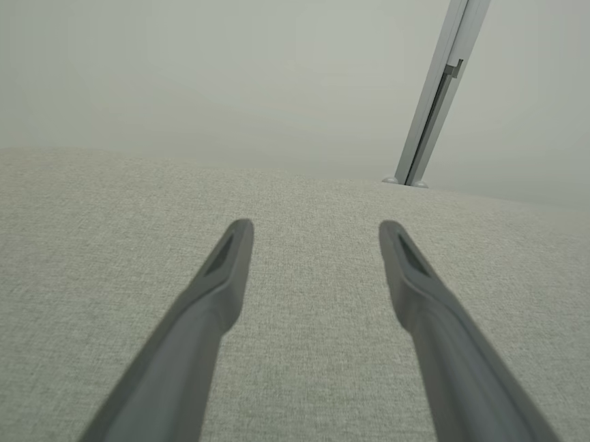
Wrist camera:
Q1. Is it the point at (8,255) or the point at (511,23) that's farther from the camera?
A1. point at (511,23)

Q2. Give me the range from the camera to the point at (236,203). (in metres) No need to be exact.
A2. 0.34

Q3. I'd like to know the distance between the point at (567,168) and the point at (110,57). (in metres) No need to be exact.
A3. 0.99

Q4. is the point at (110,57) closer than 1.3 m to the camera
Write 1 for yes and 0 for no.
A4. 1

Q5. Range to the point at (311,263)? (in metres) No need to be exact.
A5. 0.27

Q6. What is the distance between the camera and the point at (567,168)? (in metres) No need to be exact.
A6. 0.70

Q7. Distance of the point at (262,247) from the lens? (in metres) No need to be exact.
A7. 0.28

Q8. How far would I have to move to get from the point at (8,255) to the point at (511,23) in a straight line? (in metres) No need to be exact.
A8. 0.77

